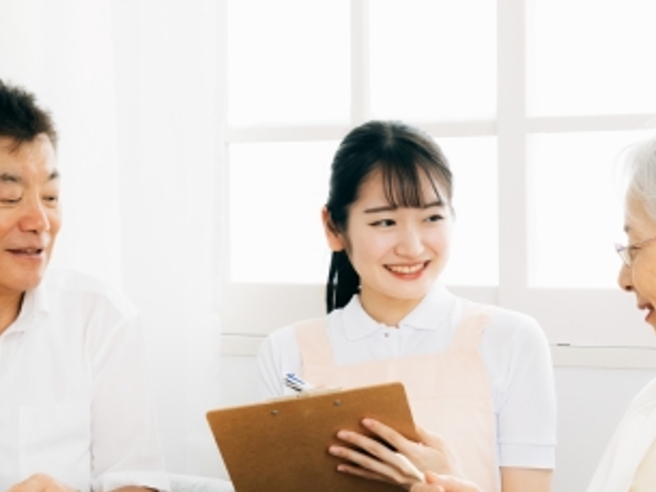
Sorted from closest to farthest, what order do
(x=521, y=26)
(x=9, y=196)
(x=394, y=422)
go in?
(x=394, y=422), (x=9, y=196), (x=521, y=26)

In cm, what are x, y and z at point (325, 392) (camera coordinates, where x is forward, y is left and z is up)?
(183, 0, -19)

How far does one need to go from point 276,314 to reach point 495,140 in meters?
0.62

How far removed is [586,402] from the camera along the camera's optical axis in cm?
276

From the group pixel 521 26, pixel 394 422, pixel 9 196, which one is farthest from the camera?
pixel 521 26

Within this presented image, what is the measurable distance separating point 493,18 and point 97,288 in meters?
1.09

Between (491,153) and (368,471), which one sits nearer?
(368,471)

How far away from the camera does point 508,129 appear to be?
2879 mm

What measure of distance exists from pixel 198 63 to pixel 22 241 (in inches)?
32.9

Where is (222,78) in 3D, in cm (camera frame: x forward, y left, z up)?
(306, 23, 37)

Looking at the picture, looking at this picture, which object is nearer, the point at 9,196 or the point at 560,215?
the point at 9,196

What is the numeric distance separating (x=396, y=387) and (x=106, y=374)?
2.50ft

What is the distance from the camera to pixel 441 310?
2631 millimetres

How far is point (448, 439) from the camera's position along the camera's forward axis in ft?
8.27

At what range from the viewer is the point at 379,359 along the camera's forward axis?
8.56 feet

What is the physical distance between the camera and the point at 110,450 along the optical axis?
2361mm

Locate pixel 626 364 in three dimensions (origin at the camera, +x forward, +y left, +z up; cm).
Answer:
(272, -58, -23)

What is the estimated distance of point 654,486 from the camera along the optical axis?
199 cm

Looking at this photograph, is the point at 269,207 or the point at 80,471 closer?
the point at 80,471

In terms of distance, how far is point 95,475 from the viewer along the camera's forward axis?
7.79 feet

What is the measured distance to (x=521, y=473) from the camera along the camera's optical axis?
253 centimetres

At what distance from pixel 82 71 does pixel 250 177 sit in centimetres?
47

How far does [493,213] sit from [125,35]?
0.91 metres
